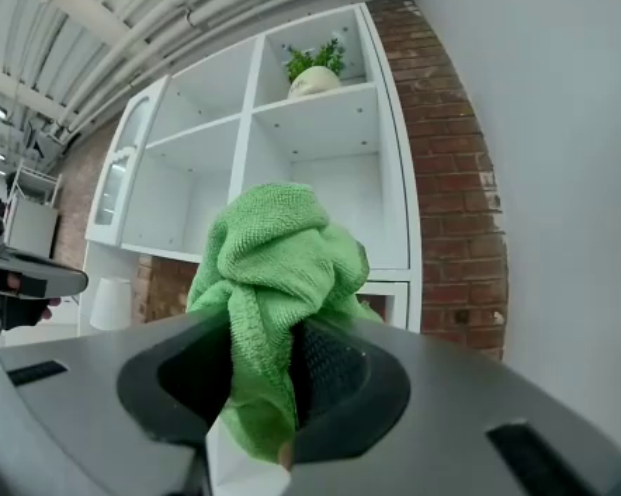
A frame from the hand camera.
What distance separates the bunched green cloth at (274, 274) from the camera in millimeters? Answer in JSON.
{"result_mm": 93}
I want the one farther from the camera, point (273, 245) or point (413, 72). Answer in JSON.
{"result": "point (413, 72)"}
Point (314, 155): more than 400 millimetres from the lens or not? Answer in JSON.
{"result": true}
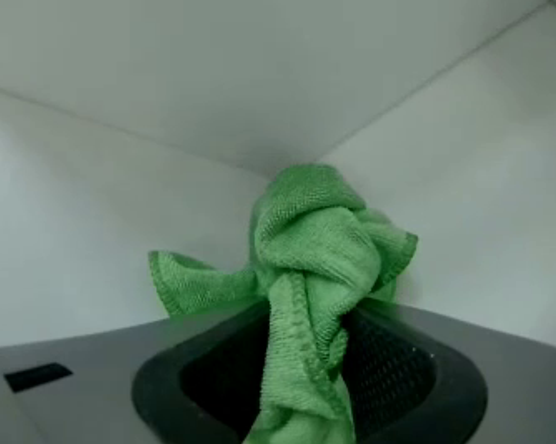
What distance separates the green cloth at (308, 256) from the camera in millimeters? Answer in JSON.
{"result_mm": 96}
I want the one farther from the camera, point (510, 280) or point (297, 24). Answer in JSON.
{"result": "point (510, 280)"}
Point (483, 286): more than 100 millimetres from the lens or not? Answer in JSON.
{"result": true}
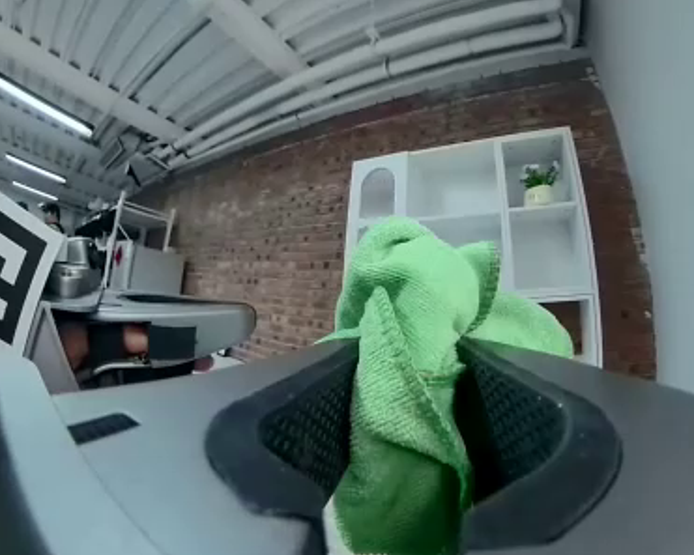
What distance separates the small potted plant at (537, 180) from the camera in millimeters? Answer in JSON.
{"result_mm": 854}
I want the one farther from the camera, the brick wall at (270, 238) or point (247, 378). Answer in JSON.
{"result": "brick wall at (270, 238)"}
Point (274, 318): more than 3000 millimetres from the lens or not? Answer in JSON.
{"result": false}
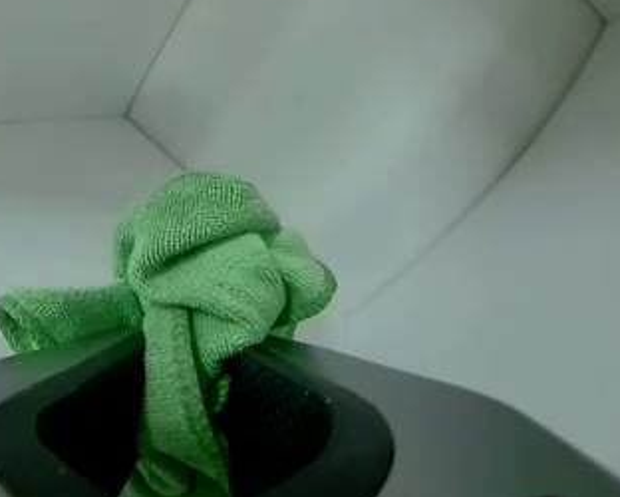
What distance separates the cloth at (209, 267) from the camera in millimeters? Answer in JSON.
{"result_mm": 94}
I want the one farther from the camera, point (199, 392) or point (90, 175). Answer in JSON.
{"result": "point (90, 175)"}
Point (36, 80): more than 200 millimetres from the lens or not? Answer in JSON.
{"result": false}
